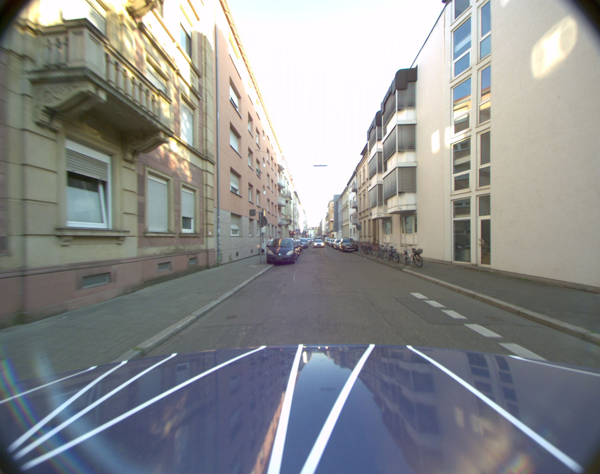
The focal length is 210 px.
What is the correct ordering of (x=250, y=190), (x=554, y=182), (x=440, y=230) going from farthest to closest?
(x=250, y=190) → (x=440, y=230) → (x=554, y=182)

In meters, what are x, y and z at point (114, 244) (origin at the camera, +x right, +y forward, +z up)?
(-4.58, 5.17, -0.12)

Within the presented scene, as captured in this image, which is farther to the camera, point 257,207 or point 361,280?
point 257,207

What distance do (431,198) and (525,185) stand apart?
18.1 feet

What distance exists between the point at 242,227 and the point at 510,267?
13602 mm

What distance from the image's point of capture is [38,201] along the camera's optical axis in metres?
3.78

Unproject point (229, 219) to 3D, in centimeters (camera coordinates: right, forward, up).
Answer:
(-421, 1227, 119)

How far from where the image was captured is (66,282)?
4160 millimetres

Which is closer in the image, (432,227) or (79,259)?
(79,259)

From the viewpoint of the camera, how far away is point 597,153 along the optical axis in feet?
16.7

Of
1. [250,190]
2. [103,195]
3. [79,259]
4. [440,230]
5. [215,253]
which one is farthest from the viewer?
[250,190]

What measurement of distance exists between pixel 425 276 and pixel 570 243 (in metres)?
4.01

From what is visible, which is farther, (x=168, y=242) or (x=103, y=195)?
(x=168, y=242)

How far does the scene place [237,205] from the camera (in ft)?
44.5

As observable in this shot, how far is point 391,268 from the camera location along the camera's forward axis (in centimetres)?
1156

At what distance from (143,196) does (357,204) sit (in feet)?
98.2

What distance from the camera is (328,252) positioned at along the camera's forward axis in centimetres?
2459

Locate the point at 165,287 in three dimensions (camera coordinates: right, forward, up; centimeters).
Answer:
(-439, 682, -156)

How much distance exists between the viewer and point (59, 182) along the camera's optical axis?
410 centimetres

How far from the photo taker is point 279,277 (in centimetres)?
946

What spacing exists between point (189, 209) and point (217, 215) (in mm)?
1923

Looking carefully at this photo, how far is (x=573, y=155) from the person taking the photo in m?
5.56

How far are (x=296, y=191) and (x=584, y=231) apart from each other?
49903 millimetres
